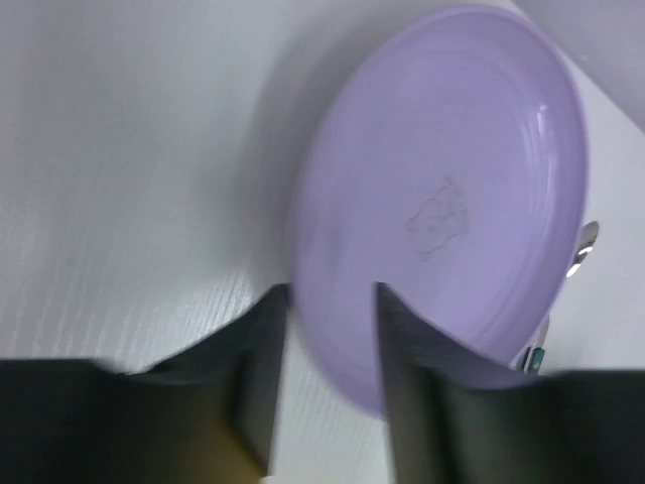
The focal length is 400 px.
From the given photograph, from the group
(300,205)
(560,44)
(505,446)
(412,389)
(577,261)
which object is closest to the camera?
(505,446)

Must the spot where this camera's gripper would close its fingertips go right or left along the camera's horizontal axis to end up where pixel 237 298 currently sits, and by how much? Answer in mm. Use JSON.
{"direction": "left", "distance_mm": 38}

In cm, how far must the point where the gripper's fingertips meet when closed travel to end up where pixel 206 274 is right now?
4.9

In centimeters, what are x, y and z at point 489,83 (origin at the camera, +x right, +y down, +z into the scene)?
(7.5, -7.4, 18.2)

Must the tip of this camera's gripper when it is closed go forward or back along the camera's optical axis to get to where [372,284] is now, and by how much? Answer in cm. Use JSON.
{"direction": "forward", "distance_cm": 3.6}

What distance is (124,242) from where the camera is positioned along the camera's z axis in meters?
0.136

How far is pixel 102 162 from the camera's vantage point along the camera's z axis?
127mm

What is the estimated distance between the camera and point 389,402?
0.100 metres

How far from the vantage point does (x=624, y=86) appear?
9.90 inches

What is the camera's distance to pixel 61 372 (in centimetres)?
3.4

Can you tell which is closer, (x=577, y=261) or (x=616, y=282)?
(x=577, y=261)

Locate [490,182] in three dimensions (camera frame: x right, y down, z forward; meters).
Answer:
(0.084, -0.031, 0.203)

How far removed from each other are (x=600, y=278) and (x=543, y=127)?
178 mm

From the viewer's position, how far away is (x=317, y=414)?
0.652 ft

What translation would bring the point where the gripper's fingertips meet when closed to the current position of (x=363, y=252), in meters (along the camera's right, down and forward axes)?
(0.015, -0.015, 0.029)

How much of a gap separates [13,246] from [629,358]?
0.492 meters

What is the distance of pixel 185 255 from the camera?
0.147 metres

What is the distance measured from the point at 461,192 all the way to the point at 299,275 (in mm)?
92

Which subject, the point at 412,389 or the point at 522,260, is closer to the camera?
the point at 412,389

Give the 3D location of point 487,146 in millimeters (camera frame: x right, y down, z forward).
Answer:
(79, -48, 194)

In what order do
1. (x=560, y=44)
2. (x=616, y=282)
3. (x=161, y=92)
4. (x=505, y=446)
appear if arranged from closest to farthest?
(x=505, y=446), (x=161, y=92), (x=560, y=44), (x=616, y=282)

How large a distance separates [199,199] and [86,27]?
0.061 metres

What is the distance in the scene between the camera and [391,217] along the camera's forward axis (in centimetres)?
18.0

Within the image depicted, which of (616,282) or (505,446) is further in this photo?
(616,282)

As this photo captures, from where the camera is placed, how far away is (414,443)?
0.230 feet

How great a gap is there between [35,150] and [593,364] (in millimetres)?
422

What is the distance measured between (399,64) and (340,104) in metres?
0.030
